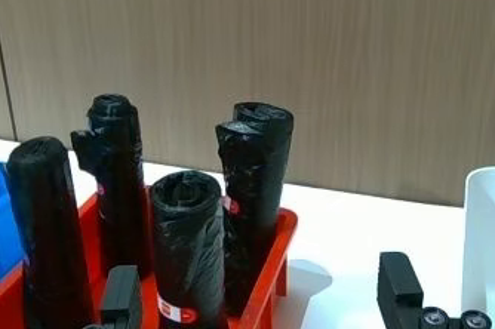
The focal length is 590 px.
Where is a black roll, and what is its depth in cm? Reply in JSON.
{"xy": [184, 197], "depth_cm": 33.2}
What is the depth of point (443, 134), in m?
0.596
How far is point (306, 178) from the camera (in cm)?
66.3
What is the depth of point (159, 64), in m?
0.663
